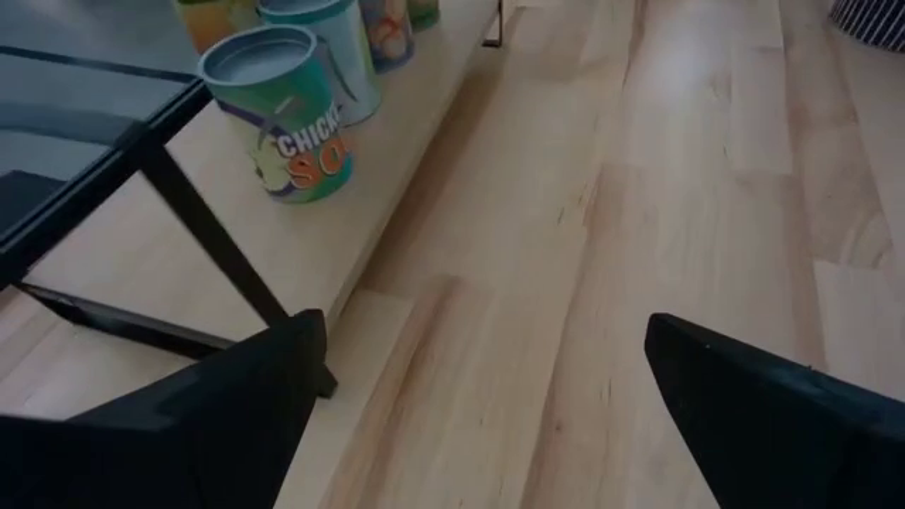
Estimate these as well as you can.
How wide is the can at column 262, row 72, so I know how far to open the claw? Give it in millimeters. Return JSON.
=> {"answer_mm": 57}
